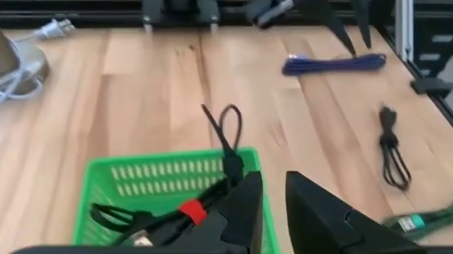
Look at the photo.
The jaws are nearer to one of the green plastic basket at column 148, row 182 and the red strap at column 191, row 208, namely the red strap.
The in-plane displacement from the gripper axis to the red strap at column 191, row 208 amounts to 59 mm to the left and 94 mm down.
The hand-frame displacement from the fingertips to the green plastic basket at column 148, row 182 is 106 mm to the left, 90 mm down and 165 mm forward.
